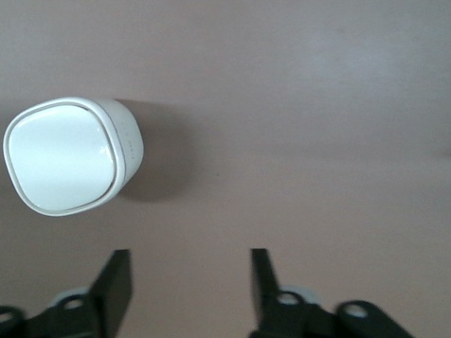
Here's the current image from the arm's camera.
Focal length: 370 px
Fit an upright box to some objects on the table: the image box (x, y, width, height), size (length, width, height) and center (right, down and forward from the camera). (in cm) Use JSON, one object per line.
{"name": "white plastic container", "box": [3, 98, 140, 118], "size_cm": [13.2, 12.7, 13.4], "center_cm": [-17.9, -2.8, 46.8]}

